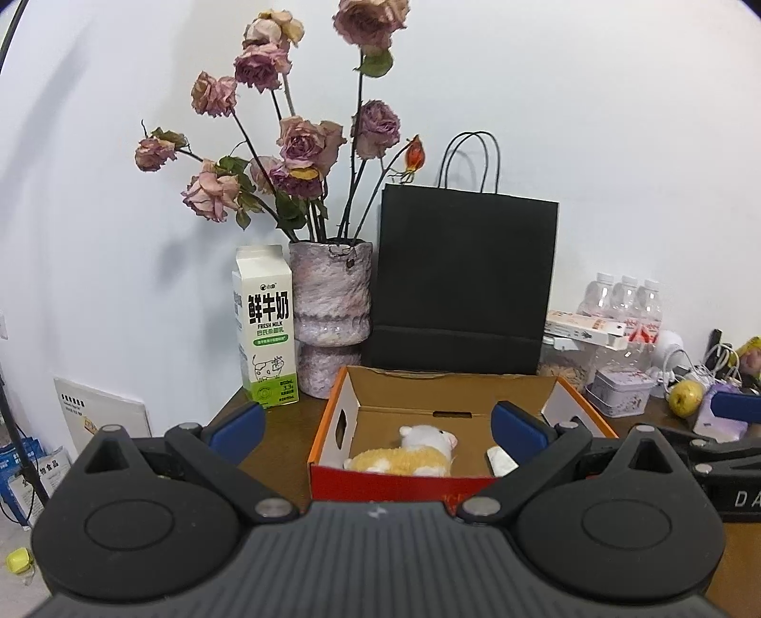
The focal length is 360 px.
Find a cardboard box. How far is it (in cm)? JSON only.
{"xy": [457, 419], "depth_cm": 49.6}
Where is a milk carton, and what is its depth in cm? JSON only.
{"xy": [264, 328], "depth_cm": 46.7}
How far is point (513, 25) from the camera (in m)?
0.455
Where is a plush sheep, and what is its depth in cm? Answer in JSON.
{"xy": [409, 454], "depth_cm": 32.7}
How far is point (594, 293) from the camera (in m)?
0.564
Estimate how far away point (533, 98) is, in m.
0.496
